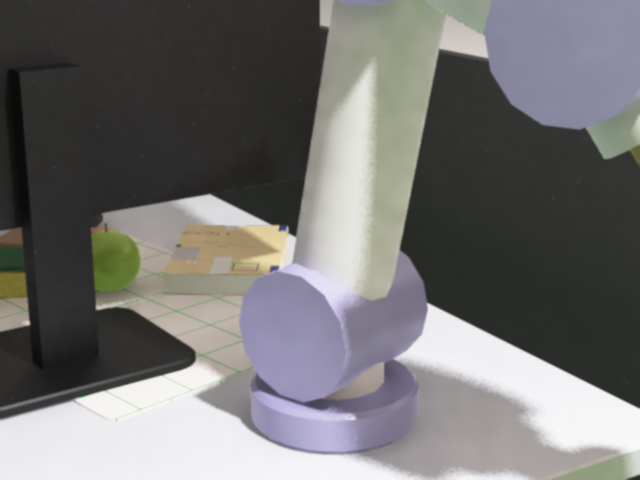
Query: From the camera, how far is the spot at [173, 30]?
Result: 41.9 inches
Query: From the camera, how far is the book at [224, 258]?
Result: 51.3 inches
Query: From the camera, how far is the spot at [316, 233]?
Result: 35.0 inches
Query: From the camera, how far is the spot at [46, 367]?
Result: 41.1 inches
Query: From the camera, how far is the spot at [134, 285]?
Result: 50.8 inches
Query: From the camera, how far is the spot at [638, 25]?
Result: 25.3 inches
